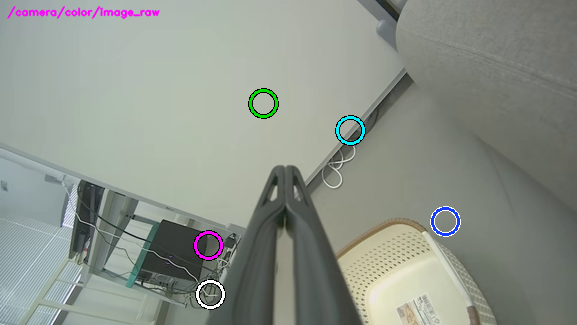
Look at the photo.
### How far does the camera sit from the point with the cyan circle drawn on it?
79.5 cm.

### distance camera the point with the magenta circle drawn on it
209.7 cm.

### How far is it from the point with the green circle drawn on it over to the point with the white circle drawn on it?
140.4 cm.

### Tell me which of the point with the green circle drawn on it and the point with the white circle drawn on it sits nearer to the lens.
The point with the green circle drawn on it.

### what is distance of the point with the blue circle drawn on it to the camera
47.9 cm.

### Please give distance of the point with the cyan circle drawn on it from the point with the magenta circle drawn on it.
187.4 cm.

